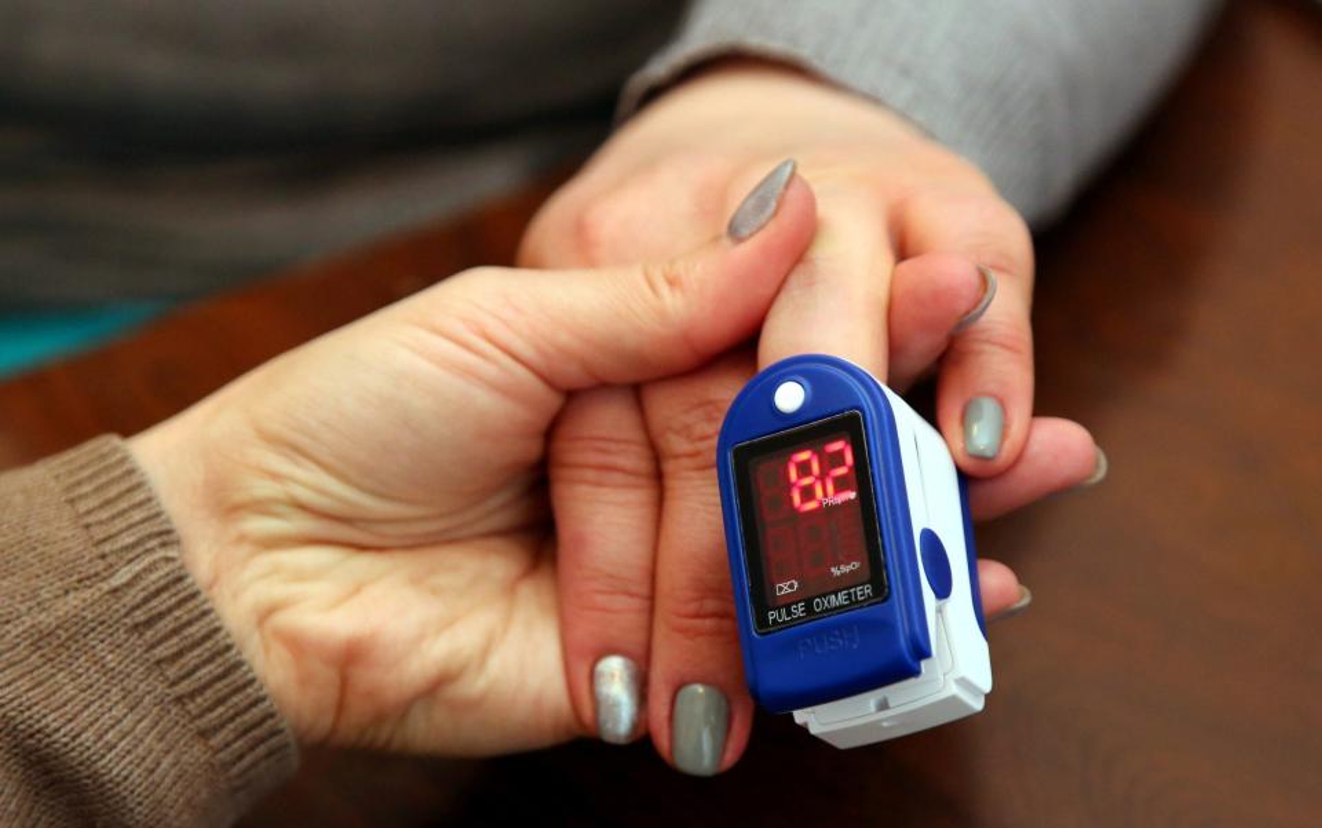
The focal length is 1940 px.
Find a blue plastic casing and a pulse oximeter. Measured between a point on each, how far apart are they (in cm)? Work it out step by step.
Blue plastic casing: at (848, 630), depth ≈ 30.2 cm
Pulse oximeter: at (850, 557), depth ≈ 30.7 cm
Gap across the image ≈ 1.1 cm
Depth gap = 30.7 - 30.2 = 0.5 cm
Straight-line distance = √(gap across the image² + depth gap²) = √(1.1² + 0.5²) = 1.2 cm
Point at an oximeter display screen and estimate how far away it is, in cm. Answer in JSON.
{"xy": [810, 521], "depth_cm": 31.1}
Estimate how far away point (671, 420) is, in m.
0.361
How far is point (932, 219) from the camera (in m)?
0.363
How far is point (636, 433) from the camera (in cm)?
36.8
